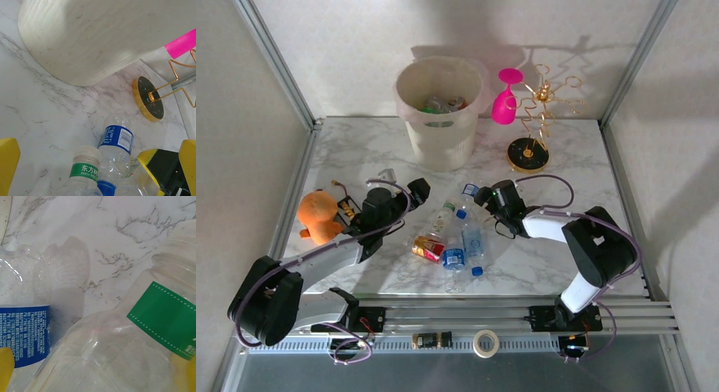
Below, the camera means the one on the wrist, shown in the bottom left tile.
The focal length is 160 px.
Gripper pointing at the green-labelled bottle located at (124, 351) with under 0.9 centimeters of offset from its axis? no
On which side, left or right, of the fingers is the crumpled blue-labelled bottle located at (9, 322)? Confirmed: left.
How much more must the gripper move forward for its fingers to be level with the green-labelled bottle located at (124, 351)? 0.4 inches more.
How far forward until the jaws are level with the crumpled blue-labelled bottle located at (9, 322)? Roughly 0.8 inches.
